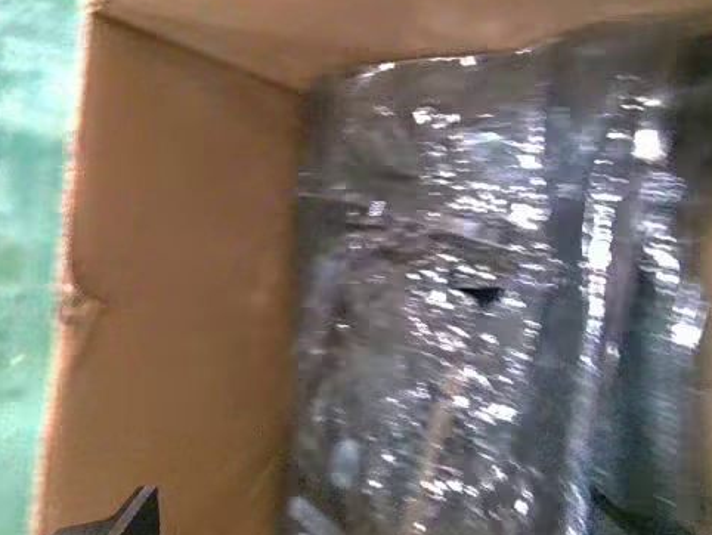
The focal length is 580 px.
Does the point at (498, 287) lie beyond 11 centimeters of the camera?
yes

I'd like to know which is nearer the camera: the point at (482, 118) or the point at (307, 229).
point at (482, 118)

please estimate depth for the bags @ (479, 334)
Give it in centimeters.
20.8

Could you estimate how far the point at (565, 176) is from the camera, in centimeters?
19.1

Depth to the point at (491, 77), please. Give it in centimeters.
21.1

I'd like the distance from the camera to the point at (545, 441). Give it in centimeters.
19.0

